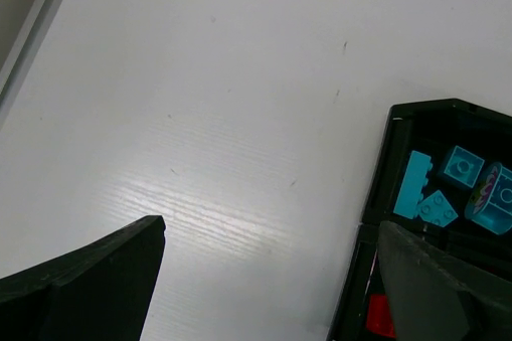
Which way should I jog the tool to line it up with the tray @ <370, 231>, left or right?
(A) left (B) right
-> B
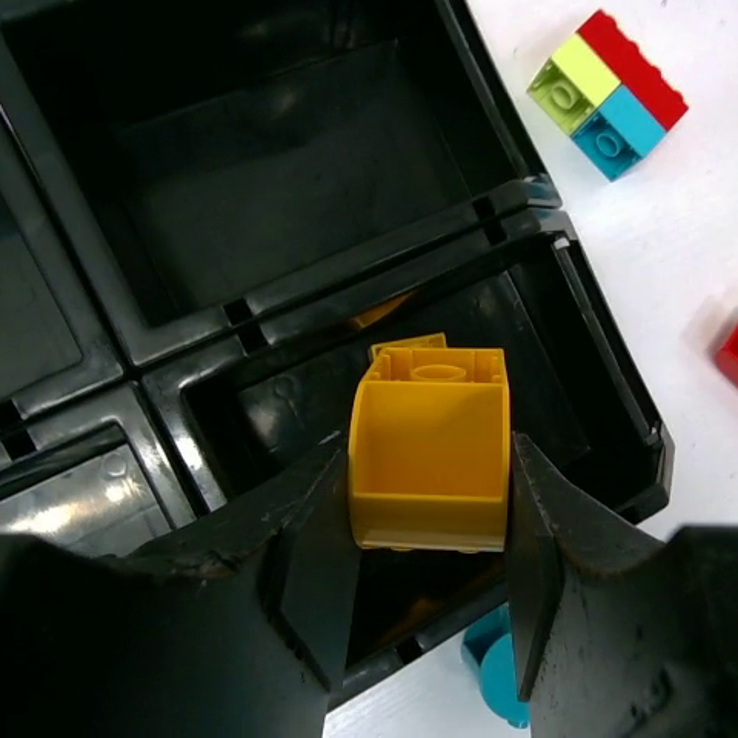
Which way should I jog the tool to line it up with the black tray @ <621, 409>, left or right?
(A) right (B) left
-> A
